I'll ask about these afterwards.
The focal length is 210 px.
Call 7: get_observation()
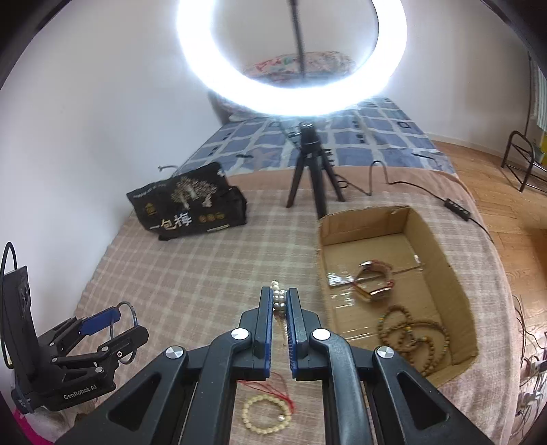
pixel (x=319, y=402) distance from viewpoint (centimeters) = 19.3
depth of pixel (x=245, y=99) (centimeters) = 21.7
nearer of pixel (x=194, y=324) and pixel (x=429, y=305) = pixel (x=429, y=305)
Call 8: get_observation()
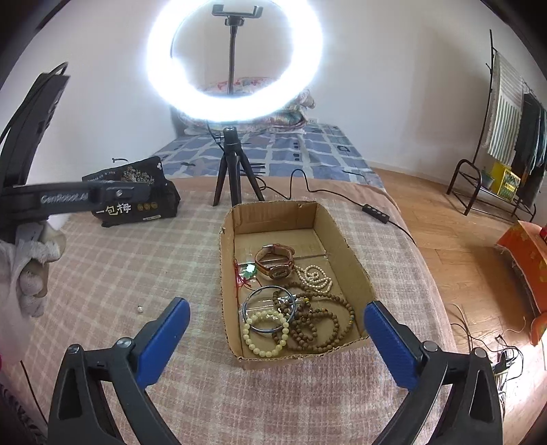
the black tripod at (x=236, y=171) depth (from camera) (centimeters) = 36.1
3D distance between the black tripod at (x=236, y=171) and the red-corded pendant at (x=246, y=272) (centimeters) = 17.9
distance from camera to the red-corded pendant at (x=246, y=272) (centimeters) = 32.2
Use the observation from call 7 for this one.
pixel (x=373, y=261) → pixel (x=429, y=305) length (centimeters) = 11.2
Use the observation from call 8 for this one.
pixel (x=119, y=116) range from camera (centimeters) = 55.8
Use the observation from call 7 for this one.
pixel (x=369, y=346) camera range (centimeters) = 22.2
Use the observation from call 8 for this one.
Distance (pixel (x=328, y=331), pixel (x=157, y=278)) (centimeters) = 27.8
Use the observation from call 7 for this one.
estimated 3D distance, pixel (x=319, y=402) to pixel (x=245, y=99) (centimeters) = 37.9
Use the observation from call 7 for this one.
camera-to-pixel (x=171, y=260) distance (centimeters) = 39.7
